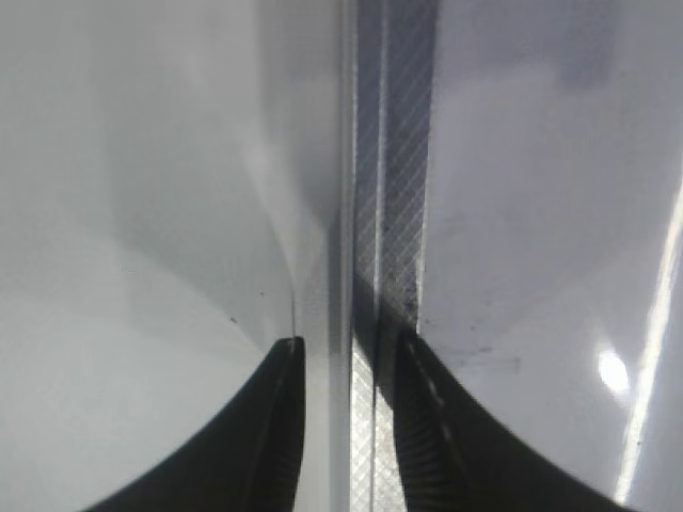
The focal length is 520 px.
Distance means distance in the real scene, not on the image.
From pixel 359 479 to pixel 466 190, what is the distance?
80 mm

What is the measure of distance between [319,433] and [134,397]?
0.047 m

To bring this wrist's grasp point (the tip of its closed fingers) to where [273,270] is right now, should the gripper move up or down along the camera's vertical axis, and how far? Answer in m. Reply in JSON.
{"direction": "up", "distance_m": 0.028}

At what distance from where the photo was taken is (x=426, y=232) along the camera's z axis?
0.390 ft

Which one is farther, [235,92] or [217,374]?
[217,374]

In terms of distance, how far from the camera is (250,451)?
74 millimetres

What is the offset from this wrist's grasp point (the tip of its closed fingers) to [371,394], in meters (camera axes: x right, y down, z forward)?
(0.005, 0.003, 0.009)

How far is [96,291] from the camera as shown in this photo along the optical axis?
0.117m

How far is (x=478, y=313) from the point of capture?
129 millimetres

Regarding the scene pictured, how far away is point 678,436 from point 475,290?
8.6 cm

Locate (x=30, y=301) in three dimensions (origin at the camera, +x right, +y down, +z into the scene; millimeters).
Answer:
(-68, 14, 115)

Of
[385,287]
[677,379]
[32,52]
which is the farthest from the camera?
[677,379]

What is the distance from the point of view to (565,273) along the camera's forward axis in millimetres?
129

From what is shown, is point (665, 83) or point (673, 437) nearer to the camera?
point (665, 83)

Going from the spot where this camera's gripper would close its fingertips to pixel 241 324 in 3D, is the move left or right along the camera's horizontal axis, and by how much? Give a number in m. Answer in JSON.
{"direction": "left", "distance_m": 0.026}

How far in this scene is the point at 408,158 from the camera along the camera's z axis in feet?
0.366

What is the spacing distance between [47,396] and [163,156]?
6.4cm

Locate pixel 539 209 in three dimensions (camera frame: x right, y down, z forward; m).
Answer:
(0.046, -0.007, 0.122)

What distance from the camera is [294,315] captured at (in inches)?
4.92

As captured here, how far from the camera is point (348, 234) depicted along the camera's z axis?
11.7 cm

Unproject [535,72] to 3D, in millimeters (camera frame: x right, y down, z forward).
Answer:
(40, -35, 110)

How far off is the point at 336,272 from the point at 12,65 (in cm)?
7.6

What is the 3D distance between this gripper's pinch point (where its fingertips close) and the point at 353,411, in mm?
14

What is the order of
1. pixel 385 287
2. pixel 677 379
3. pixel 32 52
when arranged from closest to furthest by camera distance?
pixel 32 52
pixel 385 287
pixel 677 379

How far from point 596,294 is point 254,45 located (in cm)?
10.0

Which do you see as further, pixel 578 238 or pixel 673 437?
pixel 673 437

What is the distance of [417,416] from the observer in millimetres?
94
